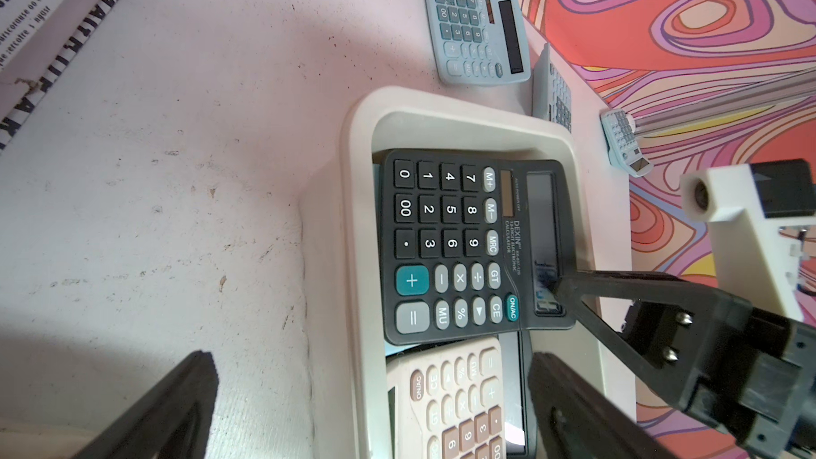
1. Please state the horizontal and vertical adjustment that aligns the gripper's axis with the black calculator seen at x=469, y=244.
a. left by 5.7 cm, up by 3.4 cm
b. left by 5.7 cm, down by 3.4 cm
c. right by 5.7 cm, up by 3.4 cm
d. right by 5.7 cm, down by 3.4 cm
d
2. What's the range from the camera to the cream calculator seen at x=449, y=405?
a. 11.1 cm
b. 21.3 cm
b
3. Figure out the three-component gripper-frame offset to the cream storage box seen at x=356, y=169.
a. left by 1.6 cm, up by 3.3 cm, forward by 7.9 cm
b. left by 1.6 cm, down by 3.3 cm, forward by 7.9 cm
a
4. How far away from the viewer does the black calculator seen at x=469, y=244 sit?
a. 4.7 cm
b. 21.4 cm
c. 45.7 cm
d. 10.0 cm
b
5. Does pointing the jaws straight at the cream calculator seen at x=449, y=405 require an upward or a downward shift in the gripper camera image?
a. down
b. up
a
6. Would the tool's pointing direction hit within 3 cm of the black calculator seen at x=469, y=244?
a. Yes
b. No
b
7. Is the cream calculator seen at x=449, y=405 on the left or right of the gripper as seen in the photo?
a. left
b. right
b
